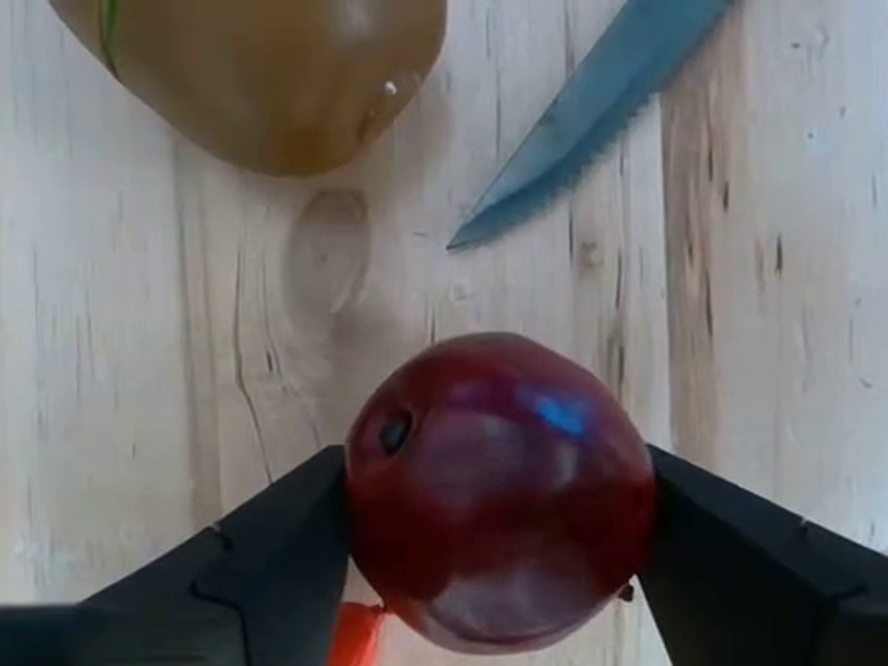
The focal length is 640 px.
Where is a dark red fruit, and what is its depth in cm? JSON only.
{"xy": [497, 491], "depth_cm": 8.5}
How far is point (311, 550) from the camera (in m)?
0.079
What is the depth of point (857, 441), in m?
0.123
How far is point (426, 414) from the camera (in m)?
0.089
